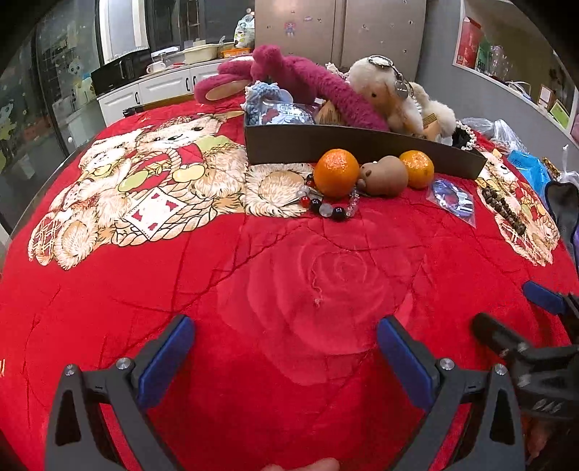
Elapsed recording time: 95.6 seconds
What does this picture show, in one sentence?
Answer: It shows black and blue gripper fingers over a red-covered table with a dark box of plush toys and some small round objects at the far side.
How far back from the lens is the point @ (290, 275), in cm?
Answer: The depth is 12.8 centimeters.
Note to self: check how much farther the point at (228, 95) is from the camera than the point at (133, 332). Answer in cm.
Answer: The gap is 15.8 centimeters.
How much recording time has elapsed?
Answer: The elapsed recording time is 95.6 seconds.
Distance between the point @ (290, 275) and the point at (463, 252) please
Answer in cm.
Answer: Roughly 14.7 centimeters.
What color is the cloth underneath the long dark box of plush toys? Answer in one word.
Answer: Red
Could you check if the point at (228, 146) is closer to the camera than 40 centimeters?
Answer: yes
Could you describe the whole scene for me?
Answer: A table covered with a bright red cloth with a gold and cream pattern along its border stands in a room with white cabinets and a counter behind it. At the far side of the table is a long dark box holding plush toys and other items, with round orange and brown objects and small packets nearby. Black gripper fingers with blue pads reach in from the lower part of the picture.
